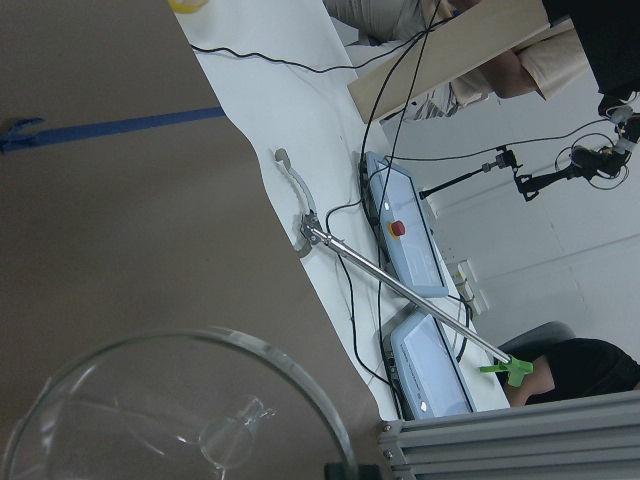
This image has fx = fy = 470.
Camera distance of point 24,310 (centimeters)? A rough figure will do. roughly 26 cm
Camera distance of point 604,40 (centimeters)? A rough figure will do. roughly 84 cm
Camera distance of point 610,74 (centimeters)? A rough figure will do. roughly 86 cm
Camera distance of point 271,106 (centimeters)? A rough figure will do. roughly 76 cm
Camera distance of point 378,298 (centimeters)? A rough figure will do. roughly 81 cm
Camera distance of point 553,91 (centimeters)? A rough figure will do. roughly 132 cm
